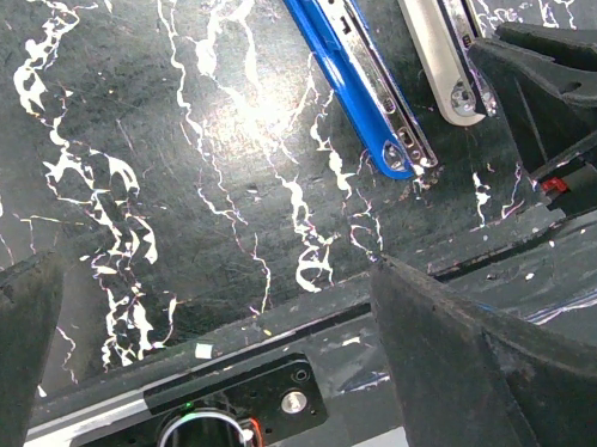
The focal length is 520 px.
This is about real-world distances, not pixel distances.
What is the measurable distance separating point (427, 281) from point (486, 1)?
0.282 meters

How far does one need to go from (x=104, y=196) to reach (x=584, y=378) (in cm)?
29.7

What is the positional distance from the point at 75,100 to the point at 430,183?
246 millimetres

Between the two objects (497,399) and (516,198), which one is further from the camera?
(516,198)

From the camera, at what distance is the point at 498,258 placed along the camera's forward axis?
1.406 feet

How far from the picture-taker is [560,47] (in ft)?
0.851

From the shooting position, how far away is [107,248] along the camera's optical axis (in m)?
0.332

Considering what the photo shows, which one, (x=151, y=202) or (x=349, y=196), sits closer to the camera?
(x=151, y=202)

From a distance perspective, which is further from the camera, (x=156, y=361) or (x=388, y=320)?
(x=156, y=361)

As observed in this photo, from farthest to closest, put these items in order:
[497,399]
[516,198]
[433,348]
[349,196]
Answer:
[516,198], [349,196], [433,348], [497,399]

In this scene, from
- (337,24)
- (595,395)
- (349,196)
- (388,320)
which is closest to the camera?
(595,395)

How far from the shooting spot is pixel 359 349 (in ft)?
1.394

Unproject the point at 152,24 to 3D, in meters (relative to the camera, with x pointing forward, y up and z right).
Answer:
(0.289, 0.117, -0.085)

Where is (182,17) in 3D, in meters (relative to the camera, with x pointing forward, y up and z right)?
(0.292, 0.121, -0.068)

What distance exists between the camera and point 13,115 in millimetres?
284

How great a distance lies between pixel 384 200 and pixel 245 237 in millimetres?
101

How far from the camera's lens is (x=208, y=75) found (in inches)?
12.18

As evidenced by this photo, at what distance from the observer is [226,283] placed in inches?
14.46

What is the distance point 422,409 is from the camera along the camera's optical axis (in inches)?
4.66

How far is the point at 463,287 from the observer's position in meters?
0.429

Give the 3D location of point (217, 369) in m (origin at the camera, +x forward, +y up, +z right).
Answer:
(0.401, -0.114, -0.064)

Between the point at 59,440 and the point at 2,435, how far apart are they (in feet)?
1.075

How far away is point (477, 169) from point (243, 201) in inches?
6.70
